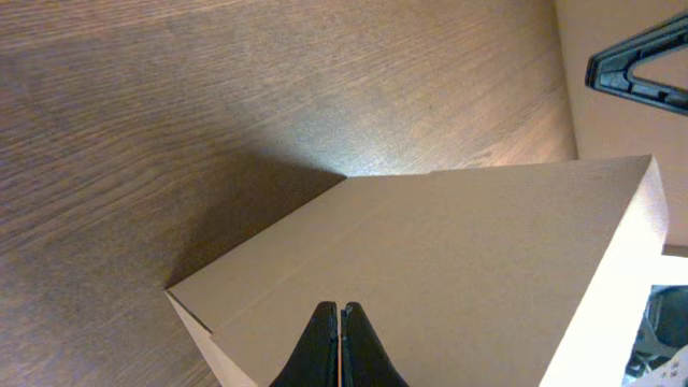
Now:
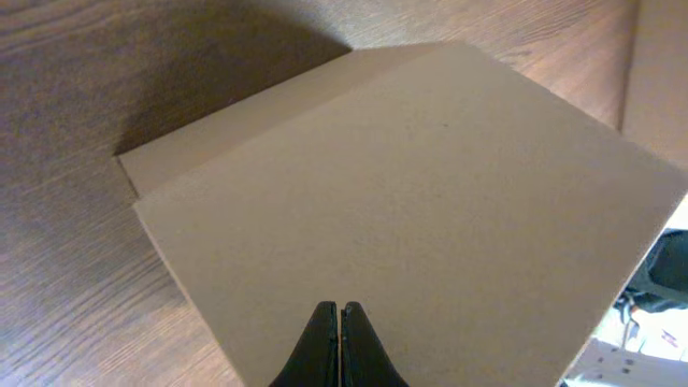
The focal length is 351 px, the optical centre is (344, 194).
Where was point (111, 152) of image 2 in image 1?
[163, 286]
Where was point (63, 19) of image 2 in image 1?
[137, 191]
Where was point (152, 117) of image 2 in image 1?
[195, 254]
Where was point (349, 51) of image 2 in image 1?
[345, 178]
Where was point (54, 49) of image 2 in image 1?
[128, 214]
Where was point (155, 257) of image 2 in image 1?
[197, 372]
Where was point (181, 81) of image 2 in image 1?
[217, 222]
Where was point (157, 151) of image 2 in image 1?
[204, 284]
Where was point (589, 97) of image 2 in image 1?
hidden
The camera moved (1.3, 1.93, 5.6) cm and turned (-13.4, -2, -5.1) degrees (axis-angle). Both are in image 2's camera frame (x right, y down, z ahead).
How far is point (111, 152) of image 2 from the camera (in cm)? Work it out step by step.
Match in image 1: (163, 286)
Lens distortion: small
With the camera's turn undone = (163, 286) rotated by (13.4, 2, 5.1) degrees = (179, 186)
Shift in x = 179 - 111 = 68 px
Pixels from centre = 179 - 344 = -165 px
Depth = (focal length * move right - pixels from centre * move ahead) / shift = (351 * 1.3 - (-165) * 5.6) / 68 = (456.3 - (-924)) / 68 = 1380.3 / 68 = 20.3 cm
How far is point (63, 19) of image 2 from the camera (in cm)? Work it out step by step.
Match in image 1: (137, 191)
Lens distortion: small
With the camera's turn undone = (137, 191) rotated by (13.4, 2, 5.1) degrees = (151, 90)
Shift in x = 151 - 63 = 88 px
Pixels from centre = 151 - 344 = -193 px
Depth = (focal length * move right - pixels from centre * move ahead) / shift = (351 * 1.3 - (-193) * 5.6) / 88 = (456.3 - (-1080.8)) / 88 = 1537.1 / 88 = 17.5 cm
